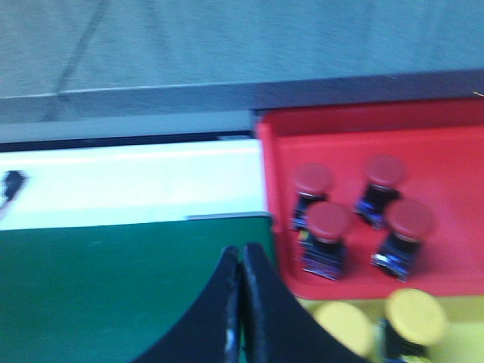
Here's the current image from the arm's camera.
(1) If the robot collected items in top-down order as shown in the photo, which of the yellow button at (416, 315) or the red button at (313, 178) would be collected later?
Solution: The yellow button.
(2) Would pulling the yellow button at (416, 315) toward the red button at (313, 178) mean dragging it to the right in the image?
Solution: No.
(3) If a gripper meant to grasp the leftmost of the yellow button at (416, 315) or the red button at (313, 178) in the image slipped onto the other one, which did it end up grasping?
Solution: The yellow button.
